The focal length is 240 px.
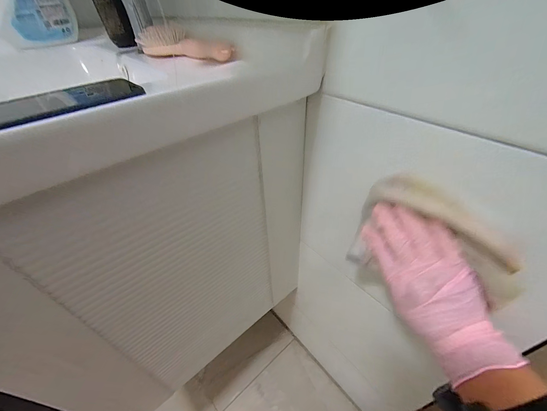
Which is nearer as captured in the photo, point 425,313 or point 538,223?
point 538,223

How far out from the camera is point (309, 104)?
330mm

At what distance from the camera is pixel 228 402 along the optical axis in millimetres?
688

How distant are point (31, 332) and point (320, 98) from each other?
442mm

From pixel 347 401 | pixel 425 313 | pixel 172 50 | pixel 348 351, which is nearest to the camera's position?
pixel 425 313

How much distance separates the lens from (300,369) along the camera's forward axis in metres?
0.76

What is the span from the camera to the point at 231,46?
0.33 meters

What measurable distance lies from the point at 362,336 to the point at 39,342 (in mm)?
760

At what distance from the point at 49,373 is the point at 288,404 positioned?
61.4 cm

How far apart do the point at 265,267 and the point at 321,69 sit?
1.132 ft

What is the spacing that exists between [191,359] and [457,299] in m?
0.45

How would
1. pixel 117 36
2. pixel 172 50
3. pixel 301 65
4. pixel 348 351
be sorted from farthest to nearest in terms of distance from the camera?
1. pixel 348 351
2. pixel 117 36
3. pixel 172 50
4. pixel 301 65

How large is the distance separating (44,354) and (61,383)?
2.40 inches

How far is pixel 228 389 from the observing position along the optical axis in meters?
0.71

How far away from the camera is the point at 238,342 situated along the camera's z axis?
81.2 centimetres

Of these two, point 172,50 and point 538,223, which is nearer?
point 538,223

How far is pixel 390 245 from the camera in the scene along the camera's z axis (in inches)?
10.88

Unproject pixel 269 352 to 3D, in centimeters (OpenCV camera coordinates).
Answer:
(-1.5, 48.5, 79.7)

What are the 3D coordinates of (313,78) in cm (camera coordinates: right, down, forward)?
(4.7, -15.0, 28.5)

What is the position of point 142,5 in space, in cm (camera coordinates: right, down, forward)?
(-24.3, -37.1, 44.8)

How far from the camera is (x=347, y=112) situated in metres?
0.30

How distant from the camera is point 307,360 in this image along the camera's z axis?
775 millimetres

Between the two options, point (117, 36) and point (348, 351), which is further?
point (348, 351)
